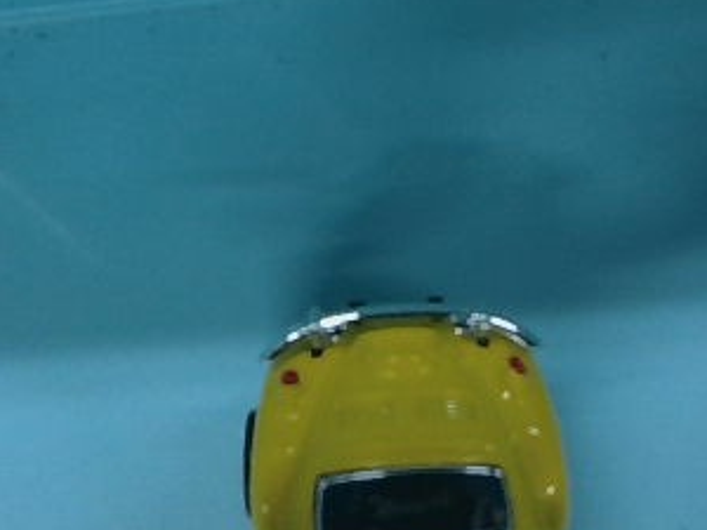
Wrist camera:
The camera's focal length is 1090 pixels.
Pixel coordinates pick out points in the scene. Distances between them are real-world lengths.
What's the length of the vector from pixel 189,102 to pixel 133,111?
10 millimetres
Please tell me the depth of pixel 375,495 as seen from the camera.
152 millimetres
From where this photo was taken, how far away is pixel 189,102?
187 millimetres
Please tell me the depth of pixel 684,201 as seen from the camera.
183 millimetres
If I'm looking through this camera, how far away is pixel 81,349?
195 millimetres
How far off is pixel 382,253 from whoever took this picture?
188 millimetres
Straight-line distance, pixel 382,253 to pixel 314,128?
25 millimetres
